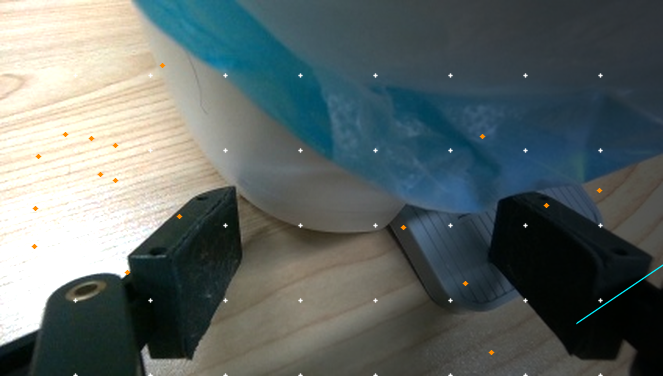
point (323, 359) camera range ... 92 mm
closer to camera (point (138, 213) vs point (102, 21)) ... point (138, 213)
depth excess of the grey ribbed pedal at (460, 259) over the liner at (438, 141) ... 55 mm
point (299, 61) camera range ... 38 mm
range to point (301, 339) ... 93 mm
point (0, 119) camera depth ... 114 mm
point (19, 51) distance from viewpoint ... 130 mm
